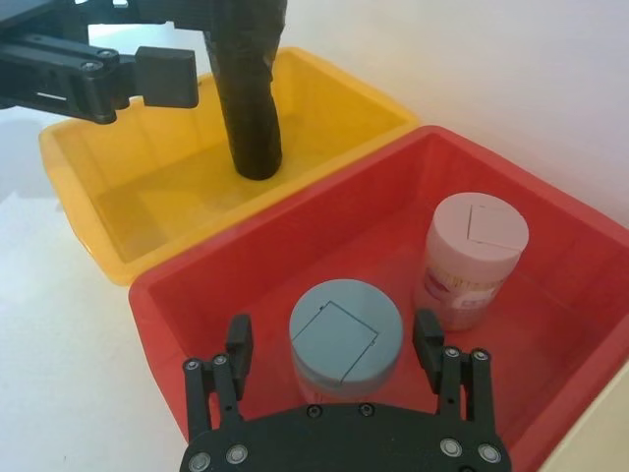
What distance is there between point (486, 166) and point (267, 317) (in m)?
0.181

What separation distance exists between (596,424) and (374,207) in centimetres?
18.8

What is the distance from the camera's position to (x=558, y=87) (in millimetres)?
278

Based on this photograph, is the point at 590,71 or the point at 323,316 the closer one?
the point at 323,316

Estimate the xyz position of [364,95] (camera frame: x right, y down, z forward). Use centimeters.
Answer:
(4.0, -11.8, 32.5)

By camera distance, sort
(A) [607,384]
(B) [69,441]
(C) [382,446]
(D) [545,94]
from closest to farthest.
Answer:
(C) [382,446]
(A) [607,384]
(B) [69,441]
(D) [545,94]

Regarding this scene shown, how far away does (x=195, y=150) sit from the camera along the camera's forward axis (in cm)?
36.8

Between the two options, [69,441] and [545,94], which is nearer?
[69,441]

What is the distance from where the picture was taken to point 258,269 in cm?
24.9

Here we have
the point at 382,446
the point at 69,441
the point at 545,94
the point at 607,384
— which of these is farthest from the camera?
the point at 545,94

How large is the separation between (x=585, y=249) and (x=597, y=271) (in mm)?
16

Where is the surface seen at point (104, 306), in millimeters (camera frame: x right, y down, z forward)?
(-153, 51, 278)

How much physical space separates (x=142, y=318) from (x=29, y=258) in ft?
0.609

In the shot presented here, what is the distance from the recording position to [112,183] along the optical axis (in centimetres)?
34.0

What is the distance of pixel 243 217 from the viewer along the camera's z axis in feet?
0.750

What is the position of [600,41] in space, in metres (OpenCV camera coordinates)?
(0.182, -0.124, 0.244)

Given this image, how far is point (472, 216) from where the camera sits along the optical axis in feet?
0.682

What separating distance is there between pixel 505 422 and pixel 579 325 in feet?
0.283

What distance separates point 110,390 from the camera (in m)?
0.243

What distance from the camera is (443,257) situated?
205 millimetres

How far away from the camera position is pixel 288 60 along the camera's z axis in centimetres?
37.8

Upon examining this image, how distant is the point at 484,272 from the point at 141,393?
21.7 centimetres

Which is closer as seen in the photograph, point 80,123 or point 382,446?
point 382,446
